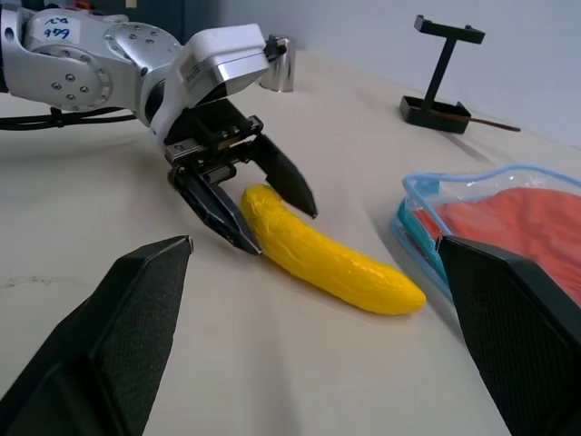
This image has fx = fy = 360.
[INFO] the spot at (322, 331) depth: 8.5 inches
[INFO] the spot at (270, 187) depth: 10.2 inches
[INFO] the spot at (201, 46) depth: 7.3 inches
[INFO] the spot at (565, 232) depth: 11.2 inches
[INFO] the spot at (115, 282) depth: 2.6 inches
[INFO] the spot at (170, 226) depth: 10.1 inches
